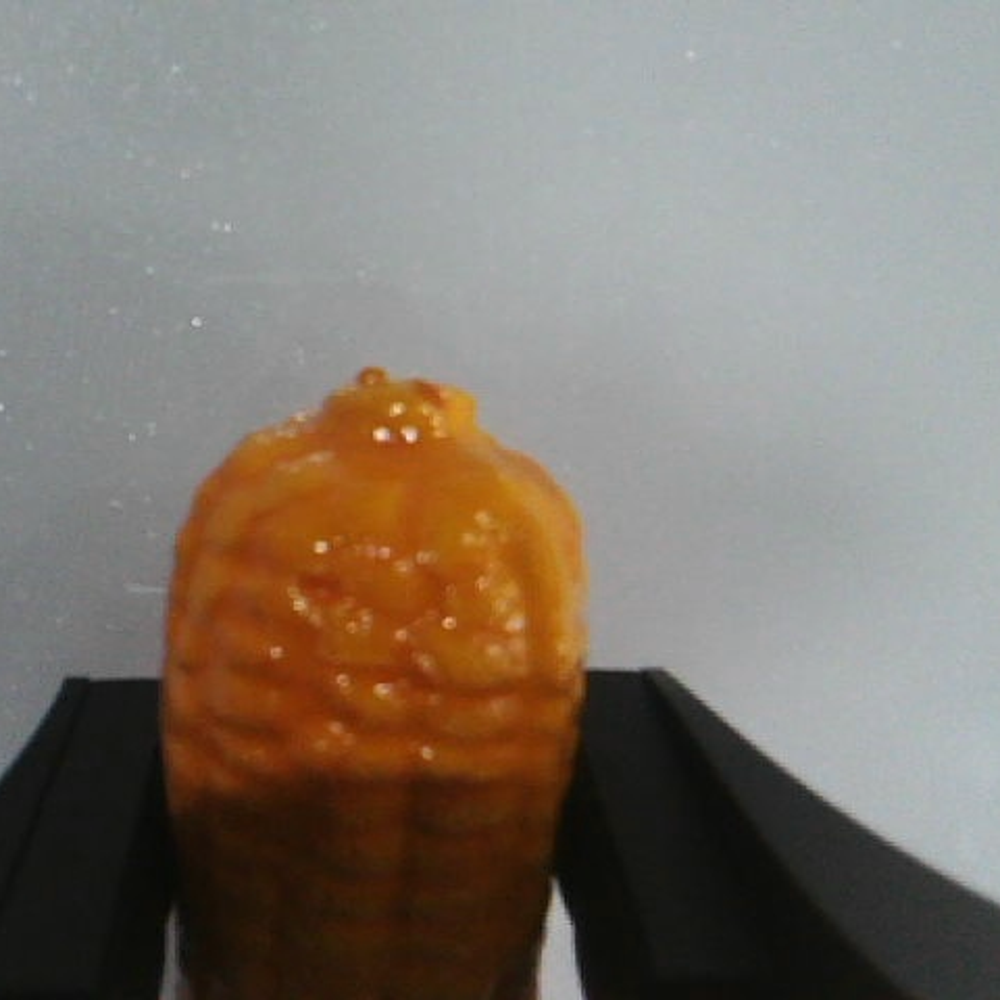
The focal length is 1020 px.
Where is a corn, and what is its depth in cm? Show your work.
Location: (378, 636)
Edges: (165, 684), (582, 684)
Size in the image = 582 - 165 = 417 px
Real size ≈ 3.8 cm
Depth = focal length × real size / size in the image = 1020 × 3.8 / 417 = 9.3 cm
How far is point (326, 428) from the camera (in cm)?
9.5
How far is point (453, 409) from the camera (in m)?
0.10
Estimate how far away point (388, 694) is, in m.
0.09
